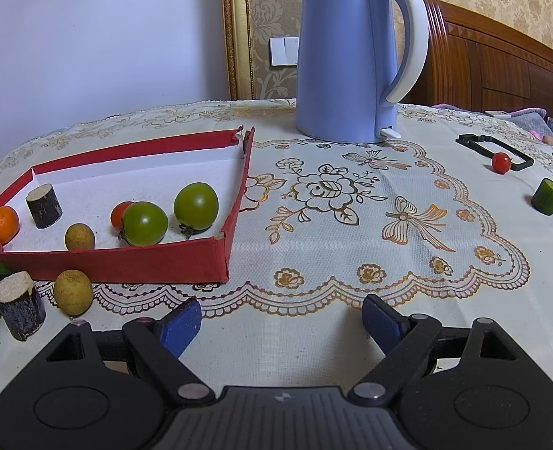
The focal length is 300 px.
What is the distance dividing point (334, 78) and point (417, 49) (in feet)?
0.359

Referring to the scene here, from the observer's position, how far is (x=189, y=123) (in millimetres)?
482

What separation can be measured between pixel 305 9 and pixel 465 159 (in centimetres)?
28.5

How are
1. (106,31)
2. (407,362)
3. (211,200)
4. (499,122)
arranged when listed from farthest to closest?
(106,31) → (499,122) → (211,200) → (407,362)

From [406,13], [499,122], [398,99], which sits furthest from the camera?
[499,122]

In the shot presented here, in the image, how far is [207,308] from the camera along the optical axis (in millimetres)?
165

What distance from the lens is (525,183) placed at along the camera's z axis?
27.6cm

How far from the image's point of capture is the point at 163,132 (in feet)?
1.478

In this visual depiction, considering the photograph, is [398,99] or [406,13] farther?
[398,99]

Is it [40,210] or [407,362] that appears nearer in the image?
[407,362]

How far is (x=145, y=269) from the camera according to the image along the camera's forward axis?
0.169 metres

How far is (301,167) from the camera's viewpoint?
0.308m

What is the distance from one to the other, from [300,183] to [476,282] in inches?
6.93

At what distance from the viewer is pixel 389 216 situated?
227 millimetres

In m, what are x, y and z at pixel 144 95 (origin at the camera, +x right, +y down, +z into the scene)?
(-0.435, -0.425, 0.853)

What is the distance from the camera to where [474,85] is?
82.3cm

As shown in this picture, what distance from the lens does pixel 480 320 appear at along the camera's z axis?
0.257 feet

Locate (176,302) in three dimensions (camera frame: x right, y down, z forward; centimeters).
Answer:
(-6.0, 4.6, 16.8)

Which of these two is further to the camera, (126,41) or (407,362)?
(126,41)

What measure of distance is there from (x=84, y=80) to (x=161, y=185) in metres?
0.850

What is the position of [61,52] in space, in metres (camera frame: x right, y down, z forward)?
(-0.731, -0.589, 0.694)

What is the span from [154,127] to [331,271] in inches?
17.17

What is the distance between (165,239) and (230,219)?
0.227 feet
